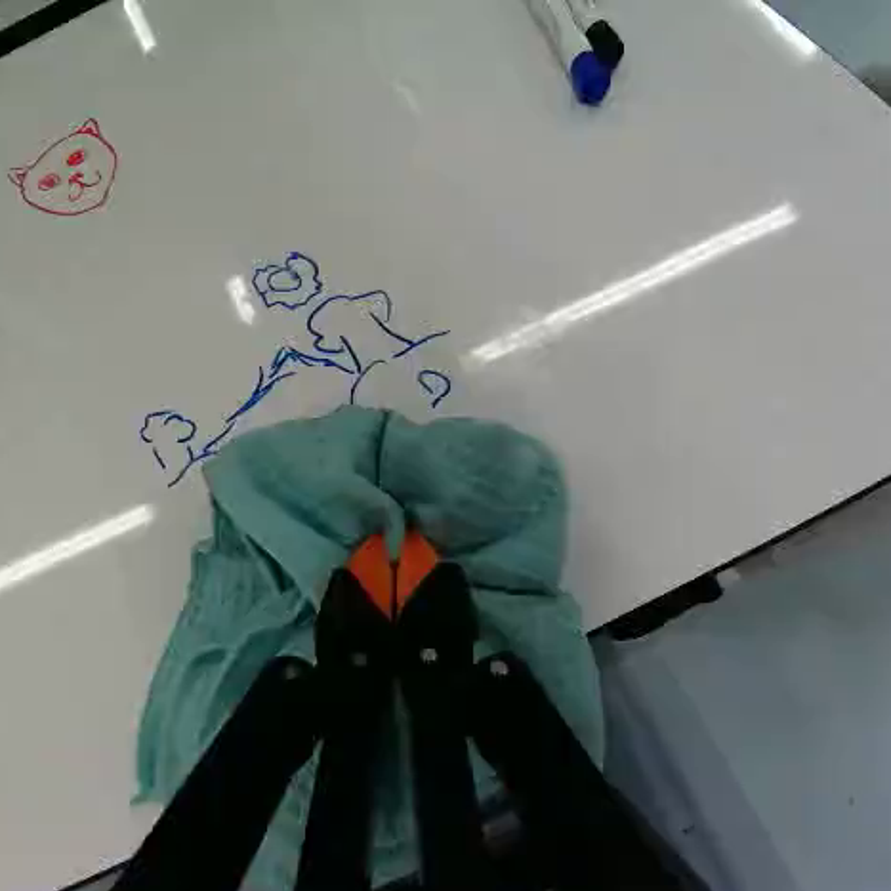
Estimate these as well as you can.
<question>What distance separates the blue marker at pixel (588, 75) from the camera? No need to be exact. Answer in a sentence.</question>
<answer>It's roughly 11 in from the lens.</answer>
